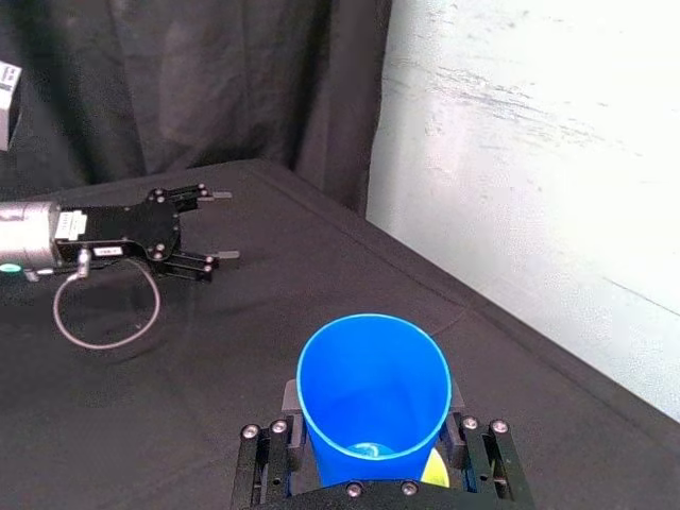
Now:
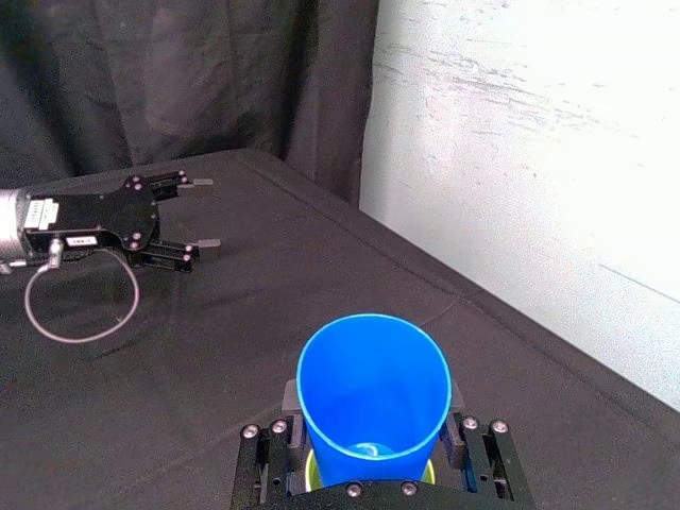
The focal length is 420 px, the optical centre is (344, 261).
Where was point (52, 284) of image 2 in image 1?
[77, 291]
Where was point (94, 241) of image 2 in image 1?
[119, 252]
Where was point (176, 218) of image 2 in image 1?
[191, 227]
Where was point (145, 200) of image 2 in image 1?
[167, 212]
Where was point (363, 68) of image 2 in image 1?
[373, 83]
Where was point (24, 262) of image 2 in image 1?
[52, 271]
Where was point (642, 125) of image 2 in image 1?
[645, 143]
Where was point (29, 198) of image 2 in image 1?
[59, 209]
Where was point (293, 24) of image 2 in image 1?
[306, 40]
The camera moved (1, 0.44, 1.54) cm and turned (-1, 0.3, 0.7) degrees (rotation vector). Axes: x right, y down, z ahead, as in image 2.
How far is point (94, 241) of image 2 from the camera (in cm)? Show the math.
Match in image 1: (119, 252)
Lens distortion: small
With the camera's turn undone = (119, 252) rotated by (1, -0.3, -0.7) degrees = (116, 247)
Disparity in x = 116 − 94 = 22 px
Pixels from centre = 116 − 344 = -228 px
Depth = (focal length × move right − pixels from centre × move ahead) / disparity = (420 × 1 − (-228) × 1.54) / 22 = (420 − (-351.12)) / 22 = 771.12 / 22 = 35.1 cm
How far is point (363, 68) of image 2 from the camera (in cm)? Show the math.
Match in image 1: (373, 83)
Lens distortion: small
With the camera's turn undone = (373, 83) rotated by (1, -0.3, -0.7) degrees = (369, 74)
Disparity in x = 369 − 363 = 6 px, too small to triangulate
Estimated depth ≈ 76.1 cm
